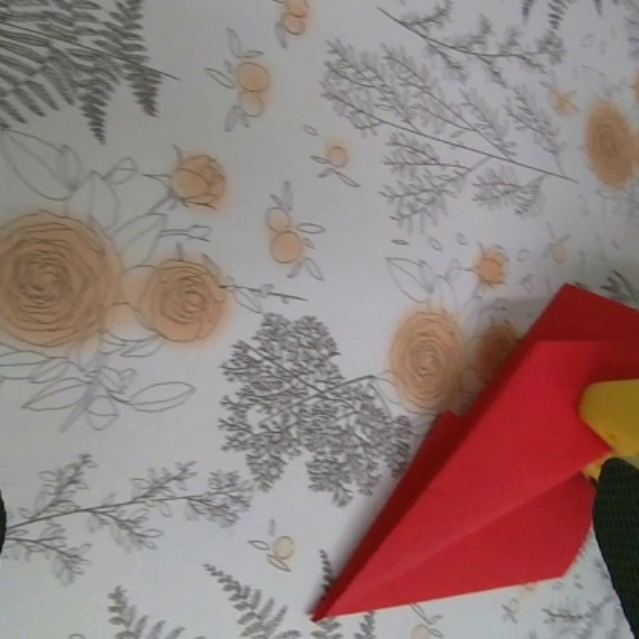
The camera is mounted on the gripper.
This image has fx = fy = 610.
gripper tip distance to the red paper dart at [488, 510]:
168 millimeters.
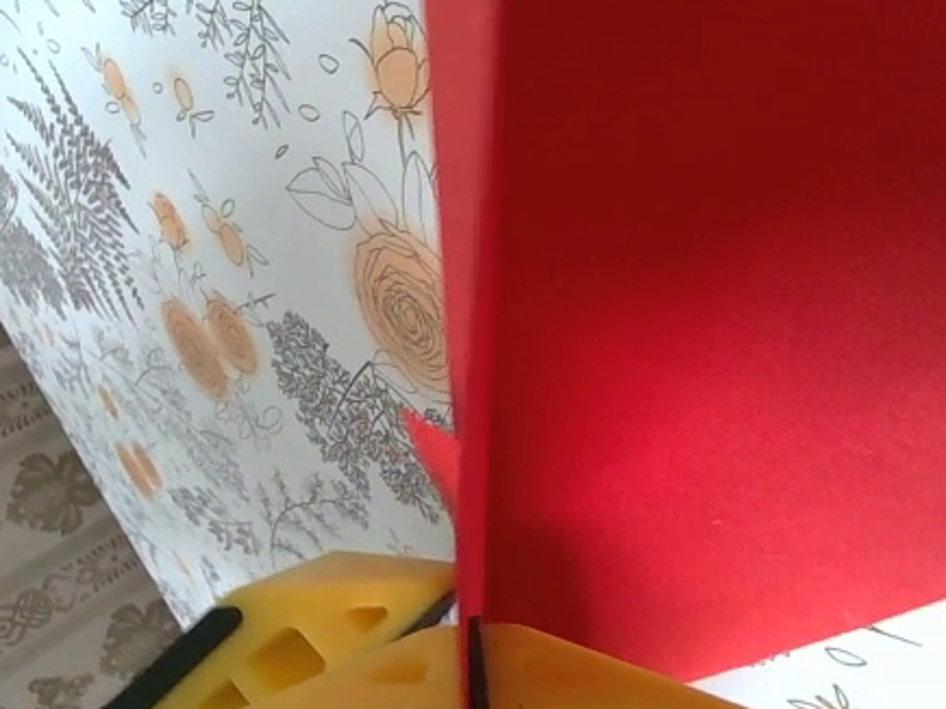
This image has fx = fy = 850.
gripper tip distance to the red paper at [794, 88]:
71 millimeters.
